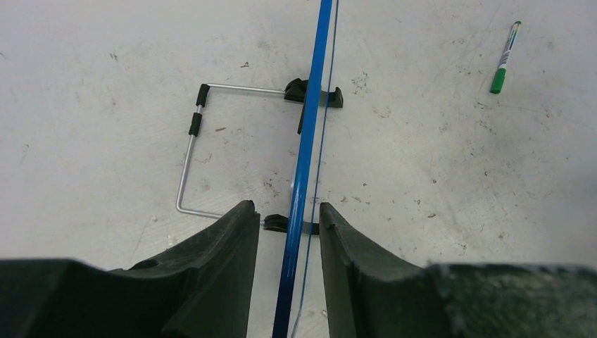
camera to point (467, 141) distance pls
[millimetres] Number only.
408
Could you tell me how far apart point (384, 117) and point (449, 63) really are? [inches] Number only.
5.6
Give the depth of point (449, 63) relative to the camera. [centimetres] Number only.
43.8
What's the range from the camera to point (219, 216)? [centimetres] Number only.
33.4
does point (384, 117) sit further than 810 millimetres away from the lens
no
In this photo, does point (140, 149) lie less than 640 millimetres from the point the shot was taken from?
yes
